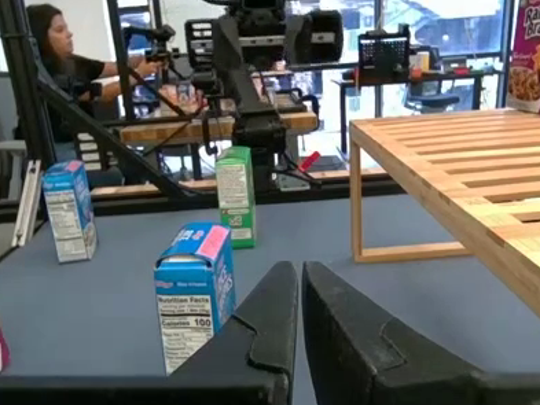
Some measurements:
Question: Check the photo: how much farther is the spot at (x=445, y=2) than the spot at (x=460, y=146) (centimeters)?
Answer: About 382.6 centimetres

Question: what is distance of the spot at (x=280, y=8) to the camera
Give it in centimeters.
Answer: About 51.8 centimetres

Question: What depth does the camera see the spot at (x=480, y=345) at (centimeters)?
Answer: About 36.8 centimetres

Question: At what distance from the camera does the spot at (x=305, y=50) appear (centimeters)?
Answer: About 52.8 centimetres

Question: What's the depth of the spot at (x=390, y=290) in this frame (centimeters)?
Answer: About 46.3 centimetres

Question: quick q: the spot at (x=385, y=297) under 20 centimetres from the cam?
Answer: No

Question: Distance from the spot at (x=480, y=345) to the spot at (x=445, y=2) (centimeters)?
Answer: About 449.4 centimetres

